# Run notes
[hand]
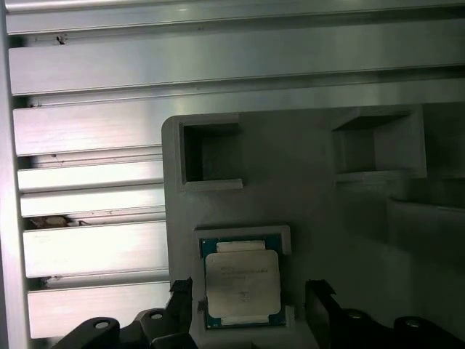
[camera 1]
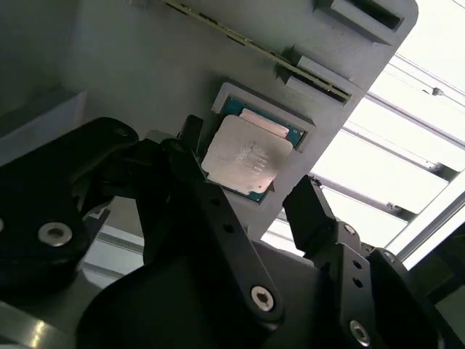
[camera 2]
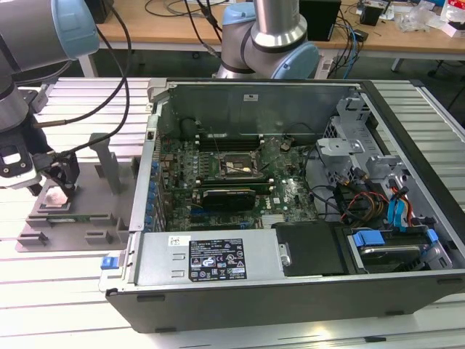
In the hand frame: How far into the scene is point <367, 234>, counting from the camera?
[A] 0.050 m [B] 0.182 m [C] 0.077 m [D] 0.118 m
B
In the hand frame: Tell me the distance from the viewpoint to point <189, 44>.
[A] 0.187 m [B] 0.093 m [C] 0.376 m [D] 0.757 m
A
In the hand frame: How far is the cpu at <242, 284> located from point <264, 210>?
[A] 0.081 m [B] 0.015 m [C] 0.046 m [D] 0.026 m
C
